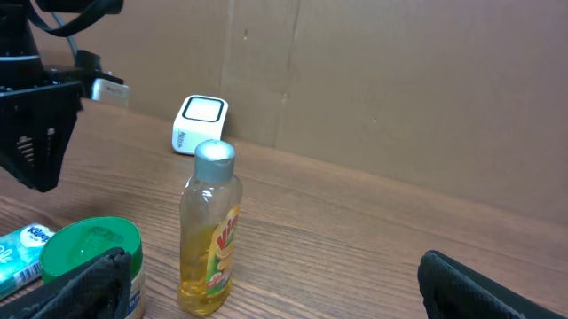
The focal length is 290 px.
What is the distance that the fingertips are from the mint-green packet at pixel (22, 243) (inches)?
12.4 inches.
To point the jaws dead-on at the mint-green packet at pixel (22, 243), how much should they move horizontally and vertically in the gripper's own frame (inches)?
Left by 9.9 inches; down by 4.7 inches.
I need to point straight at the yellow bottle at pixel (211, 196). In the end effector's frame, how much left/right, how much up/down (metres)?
Left by 0.054 metres; down by 0.048 metres.
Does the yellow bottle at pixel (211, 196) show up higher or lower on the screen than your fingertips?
Higher.
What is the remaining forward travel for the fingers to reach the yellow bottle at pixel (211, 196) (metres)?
0.118 metres.
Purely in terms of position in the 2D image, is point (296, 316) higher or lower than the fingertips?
Lower.
